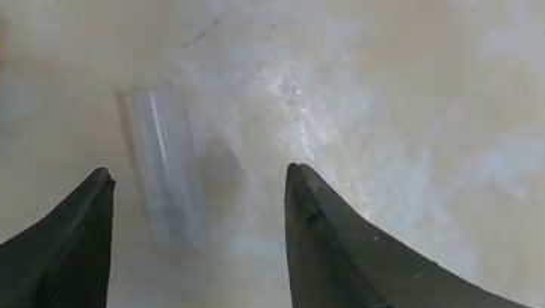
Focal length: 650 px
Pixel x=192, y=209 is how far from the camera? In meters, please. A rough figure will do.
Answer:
0.17 meters
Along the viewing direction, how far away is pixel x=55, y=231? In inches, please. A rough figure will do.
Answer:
4 inches
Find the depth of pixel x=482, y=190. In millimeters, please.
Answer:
195 millimeters
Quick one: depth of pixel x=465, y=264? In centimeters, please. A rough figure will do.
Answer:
20 centimeters
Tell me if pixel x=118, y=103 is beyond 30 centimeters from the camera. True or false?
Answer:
False
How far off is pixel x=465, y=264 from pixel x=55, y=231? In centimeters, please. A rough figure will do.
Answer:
13 centimeters
